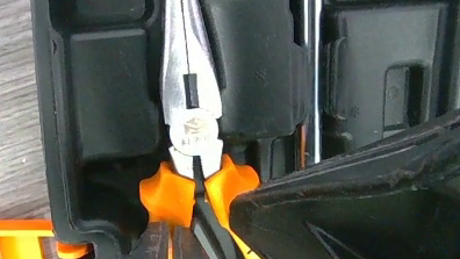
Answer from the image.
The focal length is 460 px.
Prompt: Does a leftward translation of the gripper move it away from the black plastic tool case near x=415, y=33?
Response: yep

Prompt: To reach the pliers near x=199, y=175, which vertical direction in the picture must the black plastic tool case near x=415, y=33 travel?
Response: down

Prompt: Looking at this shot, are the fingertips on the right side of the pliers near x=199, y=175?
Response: nope

